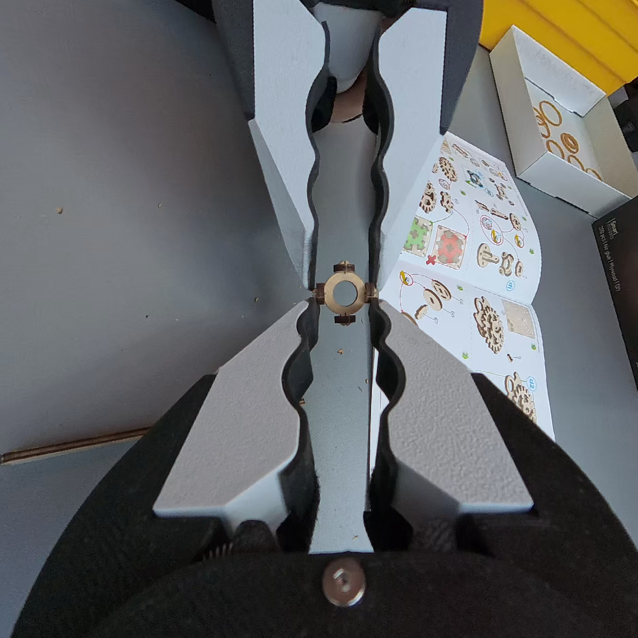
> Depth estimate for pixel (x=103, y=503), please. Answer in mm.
about 67 mm
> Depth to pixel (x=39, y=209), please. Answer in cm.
about 16.1 cm
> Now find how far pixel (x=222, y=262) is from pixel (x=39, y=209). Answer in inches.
about 2.9 in
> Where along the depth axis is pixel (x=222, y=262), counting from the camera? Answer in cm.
about 18.3 cm
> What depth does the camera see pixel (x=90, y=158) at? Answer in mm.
about 178 mm
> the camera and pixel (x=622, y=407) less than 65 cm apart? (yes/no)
yes
